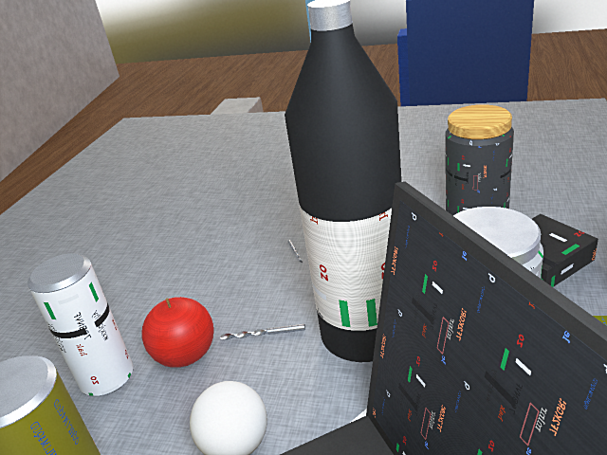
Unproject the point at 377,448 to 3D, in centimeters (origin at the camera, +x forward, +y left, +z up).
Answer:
(43.2, -5.6, -16.8)

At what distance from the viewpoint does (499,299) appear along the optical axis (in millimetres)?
287

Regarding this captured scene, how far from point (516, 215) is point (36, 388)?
1.327ft

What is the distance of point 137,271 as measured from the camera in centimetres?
70.8

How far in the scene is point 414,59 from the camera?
80.52 inches

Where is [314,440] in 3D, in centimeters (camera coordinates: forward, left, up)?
(44.6, -0.9, -16.7)

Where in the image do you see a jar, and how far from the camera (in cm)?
(478, 157), 63.4 cm

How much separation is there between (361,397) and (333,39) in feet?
0.97

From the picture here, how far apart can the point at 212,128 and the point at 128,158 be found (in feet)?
0.56

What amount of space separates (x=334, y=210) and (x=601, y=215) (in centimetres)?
40.0

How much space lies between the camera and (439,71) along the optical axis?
6.719ft

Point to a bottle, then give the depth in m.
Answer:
(343, 177), 0.425 m

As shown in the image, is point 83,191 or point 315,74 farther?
point 83,191

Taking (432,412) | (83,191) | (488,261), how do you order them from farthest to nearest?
1. (83,191)
2. (432,412)
3. (488,261)

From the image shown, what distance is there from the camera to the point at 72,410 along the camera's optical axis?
41.3 centimetres

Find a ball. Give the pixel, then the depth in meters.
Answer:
(228, 420), 0.425 meters

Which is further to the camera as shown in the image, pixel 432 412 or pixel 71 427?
pixel 71 427

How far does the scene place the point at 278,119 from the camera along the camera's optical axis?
107.9 cm

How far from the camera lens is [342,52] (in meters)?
0.40

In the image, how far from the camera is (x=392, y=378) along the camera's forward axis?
0.41 meters
